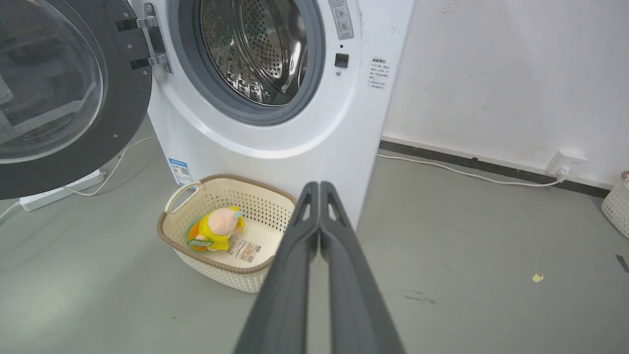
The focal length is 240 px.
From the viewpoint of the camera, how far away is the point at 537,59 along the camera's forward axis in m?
0.72

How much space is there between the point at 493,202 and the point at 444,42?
578 mm

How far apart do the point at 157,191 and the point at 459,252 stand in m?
0.98

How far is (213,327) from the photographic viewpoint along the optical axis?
20.12 inches

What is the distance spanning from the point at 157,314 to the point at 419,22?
1.09 meters

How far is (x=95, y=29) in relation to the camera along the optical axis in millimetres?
409

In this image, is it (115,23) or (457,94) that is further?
(457,94)

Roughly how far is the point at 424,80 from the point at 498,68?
0.740ft

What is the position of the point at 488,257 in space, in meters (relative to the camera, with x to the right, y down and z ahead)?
(0.499, 0.239, 0.675)

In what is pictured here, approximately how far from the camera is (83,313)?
1.688 feet

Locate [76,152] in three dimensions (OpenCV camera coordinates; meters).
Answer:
(-0.477, -0.043, 0.470)

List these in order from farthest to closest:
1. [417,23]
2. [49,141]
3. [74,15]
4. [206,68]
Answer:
[417,23] → [206,68] → [49,141] → [74,15]

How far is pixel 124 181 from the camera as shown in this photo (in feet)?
2.83

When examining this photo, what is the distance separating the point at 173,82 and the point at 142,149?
0.61 m

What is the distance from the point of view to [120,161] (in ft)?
3.13

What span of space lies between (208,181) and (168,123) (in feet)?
0.61

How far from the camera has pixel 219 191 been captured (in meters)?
0.68

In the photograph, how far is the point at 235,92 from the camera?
602mm

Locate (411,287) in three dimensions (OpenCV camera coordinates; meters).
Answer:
(0.248, 0.287, 0.605)

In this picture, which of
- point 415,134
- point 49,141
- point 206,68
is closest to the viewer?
point 49,141

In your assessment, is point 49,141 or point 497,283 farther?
point 497,283

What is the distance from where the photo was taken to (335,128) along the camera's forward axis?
0.48 m
